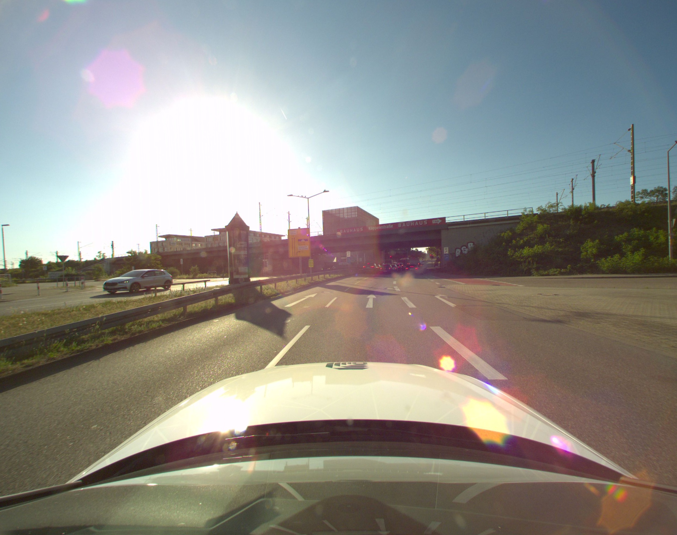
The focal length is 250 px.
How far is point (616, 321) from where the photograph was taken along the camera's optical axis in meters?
6.34

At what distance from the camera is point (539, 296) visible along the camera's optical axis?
1090 cm

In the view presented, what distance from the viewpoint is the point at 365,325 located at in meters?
6.63

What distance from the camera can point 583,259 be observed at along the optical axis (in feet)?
71.8

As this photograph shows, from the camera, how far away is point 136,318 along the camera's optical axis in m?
6.23

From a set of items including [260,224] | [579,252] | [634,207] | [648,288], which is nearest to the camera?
[648,288]

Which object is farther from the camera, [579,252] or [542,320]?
[579,252]

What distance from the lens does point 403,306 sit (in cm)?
954

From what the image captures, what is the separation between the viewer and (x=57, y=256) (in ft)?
84.1

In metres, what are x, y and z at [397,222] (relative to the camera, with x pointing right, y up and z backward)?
(8.44, 6.72, -39.63)

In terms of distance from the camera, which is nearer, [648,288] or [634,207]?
[648,288]

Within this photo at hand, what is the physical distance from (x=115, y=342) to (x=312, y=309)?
17.4 feet

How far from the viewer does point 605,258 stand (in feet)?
70.8

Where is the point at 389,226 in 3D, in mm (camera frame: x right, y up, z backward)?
(7332, 6248, -40249)

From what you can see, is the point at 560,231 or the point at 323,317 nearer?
the point at 323,317

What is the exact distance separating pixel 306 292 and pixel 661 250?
2838cm

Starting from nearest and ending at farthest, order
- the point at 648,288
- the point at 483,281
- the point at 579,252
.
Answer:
1. the point at 648,288
2. the point at 483,281
3. the point at 579,252

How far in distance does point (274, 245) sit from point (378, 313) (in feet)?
163

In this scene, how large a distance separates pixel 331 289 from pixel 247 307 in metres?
7.63

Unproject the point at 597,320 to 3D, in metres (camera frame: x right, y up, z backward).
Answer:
(6.48, -1.38, -6.46)

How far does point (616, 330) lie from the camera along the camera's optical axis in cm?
551

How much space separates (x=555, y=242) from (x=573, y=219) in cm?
490

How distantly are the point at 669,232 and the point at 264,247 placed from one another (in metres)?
56.6
